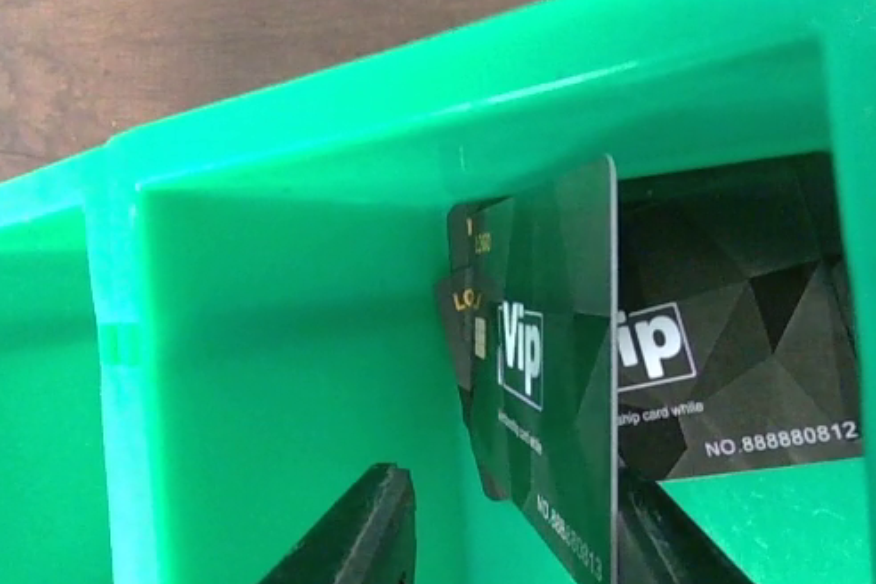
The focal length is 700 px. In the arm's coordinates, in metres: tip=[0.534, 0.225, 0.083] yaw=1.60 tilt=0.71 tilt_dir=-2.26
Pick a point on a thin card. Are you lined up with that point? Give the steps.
Thin card: at (543, 405)
Going straight down, the gripper lands at: (550, 481)
Gap right in the image ~ -0.003 m
Gap up in the image ~ 0.011 m
Image right, in the arm's axes = (cos(yaw), sin(yaw)) = (cos(1.60), sin(1.60)) = (-0.029, 1.000)
Image up, in the arm's axes = (-sin(yaw), cos(yaw)) = (-1.000, -0.029)
Move = gap right * image right + gap up * image up = -0.003 * (-0.029, 1.000) + 0.011 * (-1.000, -0.029) = (-0.011, -0.003) m
Target = tip + move = (0.534, 0.225) + (-0.011, -0.003) = (0.523, 0.222) m
Distance to move = sqrt((-0.011)**2 + (-0.003)**2) = 0.011 m
Lined up (within 0.02 m)? 0.011 < 0.02, so yes
